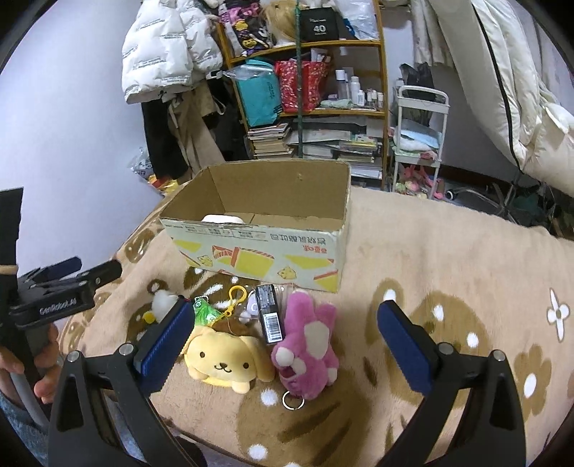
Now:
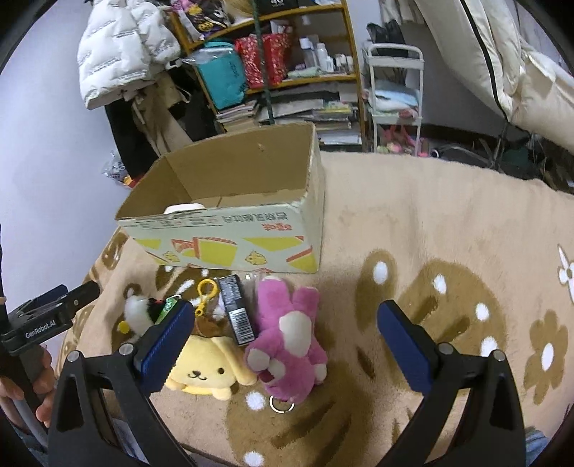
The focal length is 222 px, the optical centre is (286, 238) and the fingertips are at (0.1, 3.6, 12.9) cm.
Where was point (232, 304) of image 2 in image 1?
[266, 308]
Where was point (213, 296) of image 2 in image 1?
[242, 301]
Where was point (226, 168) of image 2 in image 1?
[265, 189]
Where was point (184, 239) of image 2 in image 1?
[226, 247]
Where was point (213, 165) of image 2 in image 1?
[253, 185]
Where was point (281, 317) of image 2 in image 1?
[306, 324]
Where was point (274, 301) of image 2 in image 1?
[301, 311]
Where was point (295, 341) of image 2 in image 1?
[315, 346]
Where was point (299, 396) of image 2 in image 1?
[313, 392]
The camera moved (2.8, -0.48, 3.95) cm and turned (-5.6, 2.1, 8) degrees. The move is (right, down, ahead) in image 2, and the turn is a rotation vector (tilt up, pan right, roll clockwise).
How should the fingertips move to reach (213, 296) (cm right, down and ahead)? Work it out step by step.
In image 1: (242, 301)
Lens distortion: too large to triangulate
Estimated depth ~ 24.8 cm
Right of the camera ~ -8.6 cm
Down from the camera ~ 6.8 cm
Offset = (right, down, depth) - fingertips = (-8.6, 6.8, 24.8) - (0.1, 3.6, 12.9) = (-8.7, 3.2, 11.9) cm
Is that point where the fingertips would close? no
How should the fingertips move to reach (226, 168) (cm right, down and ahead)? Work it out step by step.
In image 1: (265, 189)
Lens distortion: too large to triangulate
Estimated depth ~ 31.2 cm
Right of the camera ~ -8.9 cm
Down from the camera ~ -10.5 cm
Offset = (right, down, depth) - fingertips = (-8.9, -10.5, 31.2) - (0.1, 3.6, 12.9) = (-9.0, -14.1, 18.3) cm
Is that point where the fingertips would close? no
